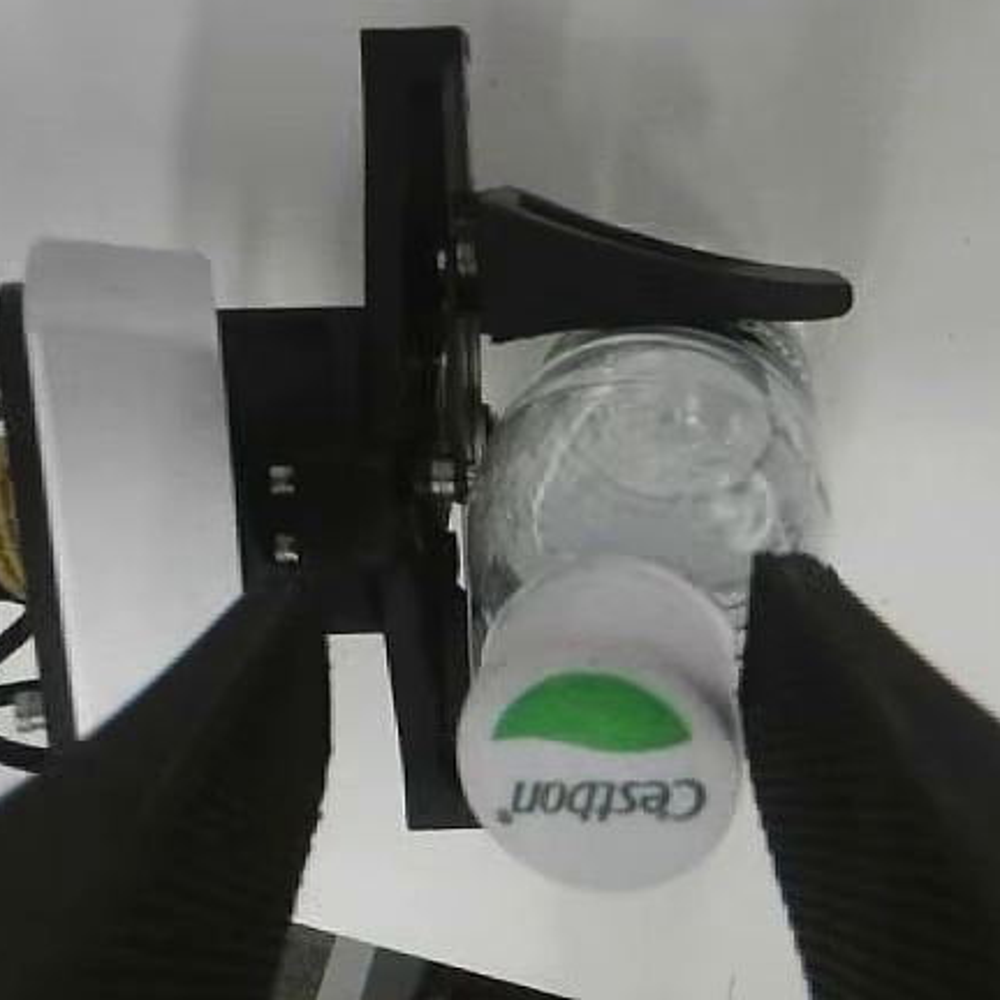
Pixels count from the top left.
(1) Up or down relative to the camera picture to get the arm pointing at the small round white screw cap seen at (603, 758)? Reply in plain English.
Solution: From the wrist cam's viewpoint, getting the tool on the small round white screw cap seen at (603, 758) means going down.
